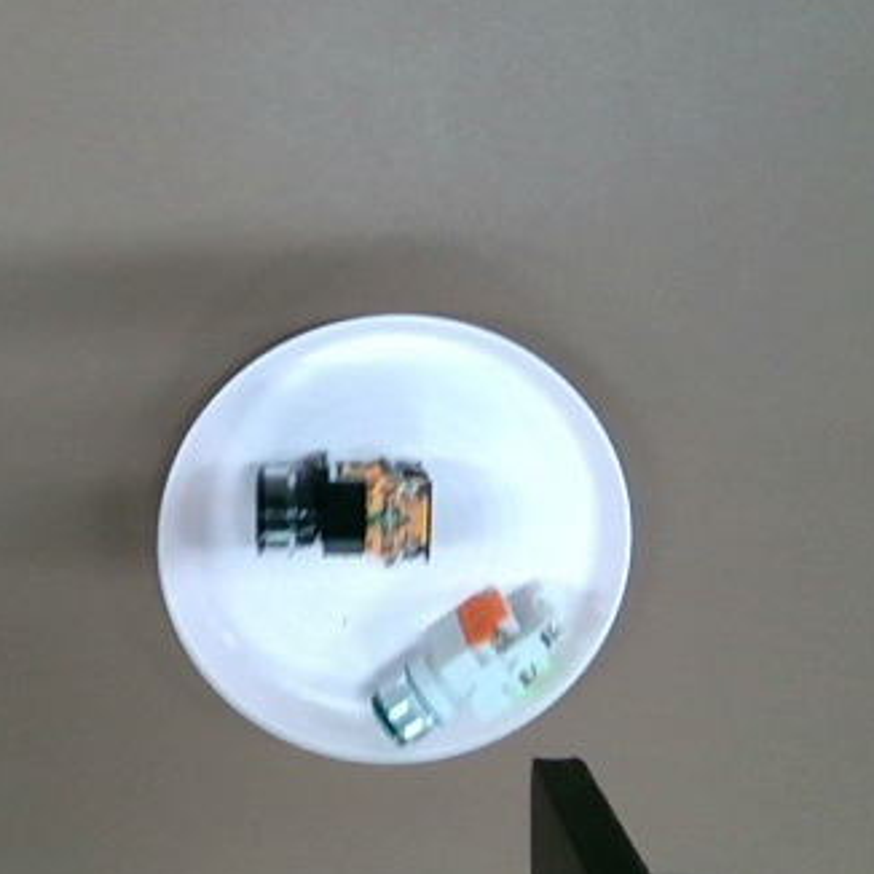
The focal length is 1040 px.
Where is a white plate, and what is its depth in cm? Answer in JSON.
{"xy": [296, 636], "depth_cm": 43.2}
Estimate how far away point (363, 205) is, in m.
0.398
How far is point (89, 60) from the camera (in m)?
0.386
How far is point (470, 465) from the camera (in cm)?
41.5
